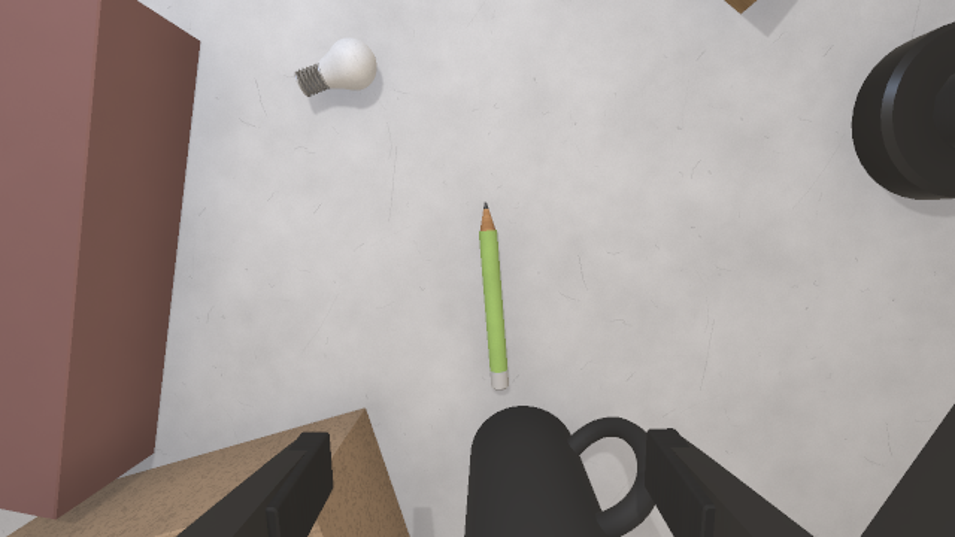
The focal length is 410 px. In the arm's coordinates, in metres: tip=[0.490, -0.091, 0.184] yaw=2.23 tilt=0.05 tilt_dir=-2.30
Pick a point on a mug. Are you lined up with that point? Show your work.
Mug: at (546, 478)
Going straight down, the gripper lands at: (487, 340)
Offset right in the picture ≈ 0.025 m
Offset up in the picture ≈ -0.042 m
Picture right, in the arm's axes = (cos(yaw), sin(yaw)) = (cos(2.23), sin(2.23)) = (-0.612, 0.790)
Picture up, in the arm's axes = (-sin(yaw), cos(yaw)) = (-0.790, -0.612)
Move = offset right · picture right + offset up · picture up = 0.025 · (-0.612, 0.790) + (-0.042) · (-0.790, -0.612) = (0.018, 0.045) m
Goal = tip + move = (0.490, -0.091) + (0.018, 0.045) = (0.508, -0.046) m
Distance to move = √(0.018² + 0.045²) = 0.048 m
Lined up (within 0.02 m)? 0.048 ≥ 0.02, so no
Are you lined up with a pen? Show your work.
Pen: at (493, 302)
Going straight down, the gripper lands at: (487, 340)
Offset right in the picture ≈ 0.003 m
Offset up in the picture ≈ 0.025 m
Picture right, in the arm's axes = (cos(yaw), sin(yaw)) = (cos(2.23), sin(2.23)) = (-0.612, 0.790)
Picture up, in the arm's axes = (-sin(yaw), cos(yaw)) = (-0.790, -0.612)
Move = offset right · picture right + offset up · picture up = 0.003 · (-0.612, 0.790) + 0.025 · (-0.790, -0.612) = (-0.022, -0.013) m
Goal = tip + move = (0.490, -0.091) + (-0.022, -0.013) = (0.468, -0.104) m
Distance to move = √((-0.022)² + (-0.013)²) = 0.026 m
Lined up (within 0.02 m)? 0.026 ≥ 0.02, so no
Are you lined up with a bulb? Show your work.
Bulb: at (339, 69)
Going straight down, the gripper lands at: (487, 340)
Offset right in the picture ≈ -0.074 m
Offset up in the picture ≈ 0.150 m
Picture right, in the arm's axes = (cos(yaw), sin(yaw)) = (cos(2.23), sin(2.23)) = (-0.612, 0.790)
Picture up, in the arm's axes = (-sin(yaw), cos(yaw)) = (-0.790, -0.612)
Move = offset right · picture right + offset up · picture up = -0.074 · (-0.612, 0.790) + 0.150 · (-0.790, -0.612) = (-0.073, -0.150) m
Goal = tip + move = (0.490, -0.091) + (-0.073, -0.150) = (0.417, -0.241) m
Distance to move = √((-0.073)² + (-0.150)²) = 0.167 m
Lined up (within 0.02 m)? 0.167 ≥ 0.02, so no
